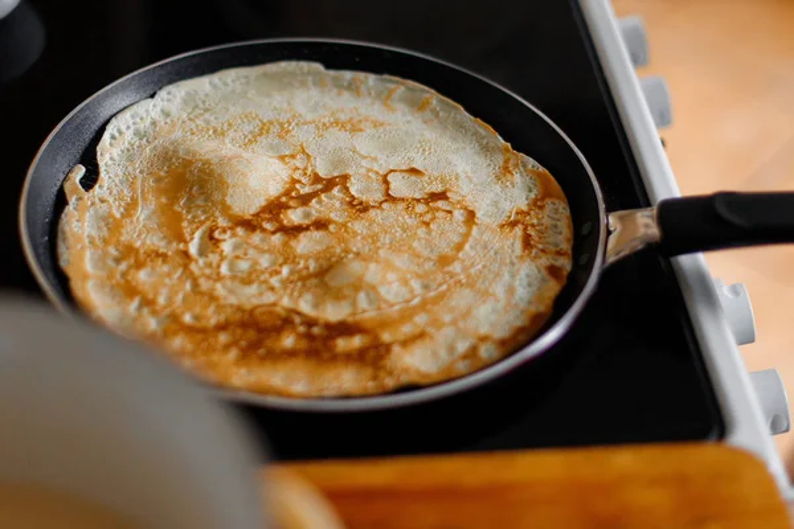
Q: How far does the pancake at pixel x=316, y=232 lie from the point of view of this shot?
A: ~558 millimetres
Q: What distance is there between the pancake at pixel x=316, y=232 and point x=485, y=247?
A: ~73 millimetres
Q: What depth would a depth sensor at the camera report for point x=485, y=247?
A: ~558 millimetres
